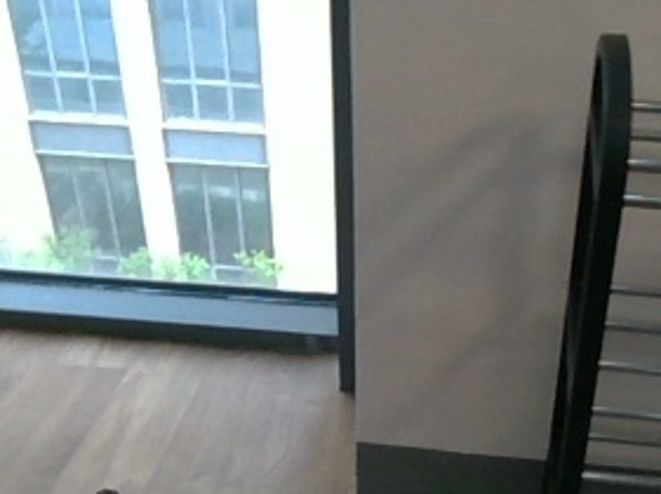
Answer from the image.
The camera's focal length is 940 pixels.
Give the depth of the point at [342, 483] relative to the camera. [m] 1.02
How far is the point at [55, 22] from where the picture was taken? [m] 1.27
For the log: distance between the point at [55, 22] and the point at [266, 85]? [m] 0.29
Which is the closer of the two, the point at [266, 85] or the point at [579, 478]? point at [579, 478]
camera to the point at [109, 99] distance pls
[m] 1.31
